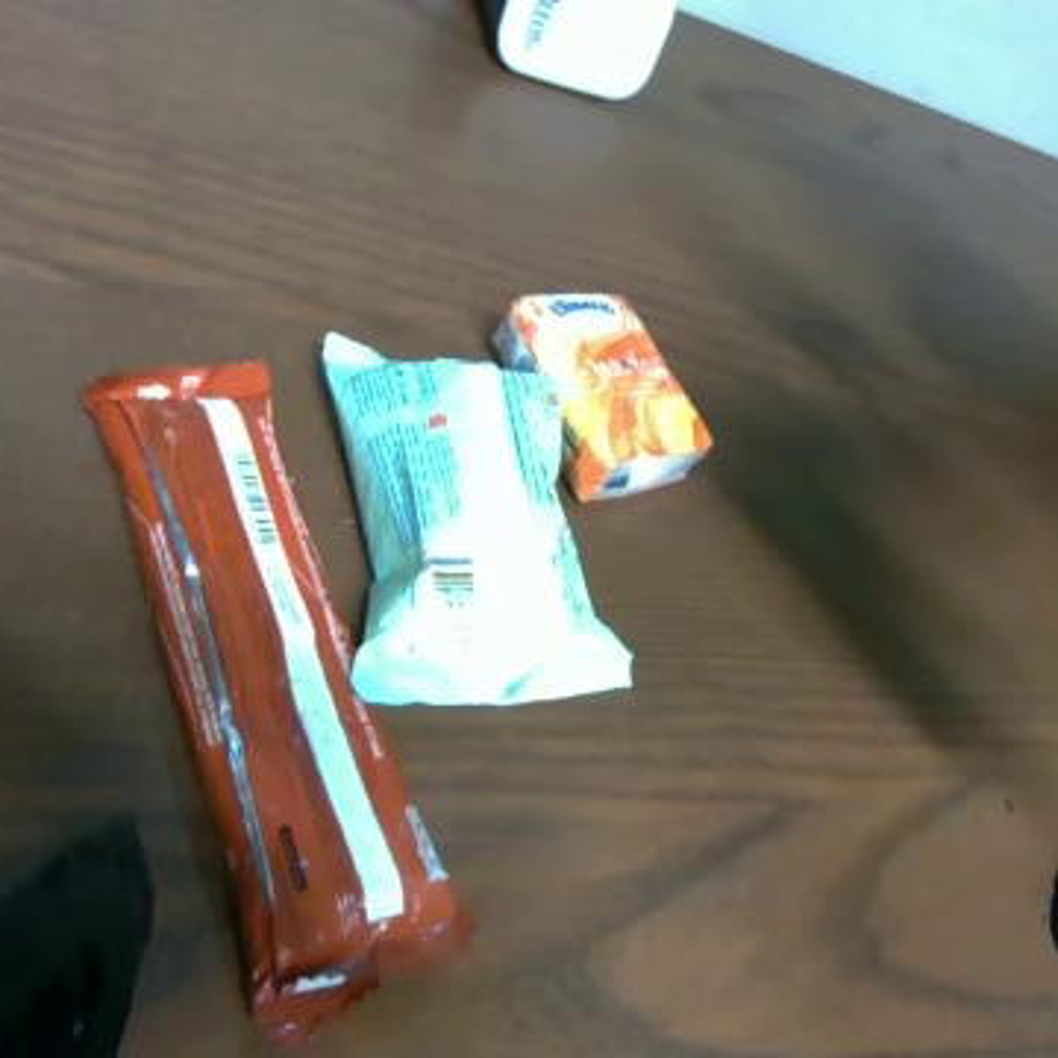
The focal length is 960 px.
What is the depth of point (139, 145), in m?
0.330
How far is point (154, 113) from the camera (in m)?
0.343
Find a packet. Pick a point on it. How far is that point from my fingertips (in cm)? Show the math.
Where the fingertips would meet: pixel (586, 868), depth: about 9.5 cm
Packet: pixel (489, 636), depth: about 24.9 cm
Forward = object depth - fingertip depth = 24.9 - 9.5 = 15.4 cm
Right of the fingertips: about -2.7 cm
Down from the fingertips: about -0.6 cm
Total distance = sqrt(forward^2 + right^2 + down^2) = sqrt(15.4^2 + (-2.7)^2 + (-0.6)^2) = 15.6 cm
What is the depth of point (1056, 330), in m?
0.616
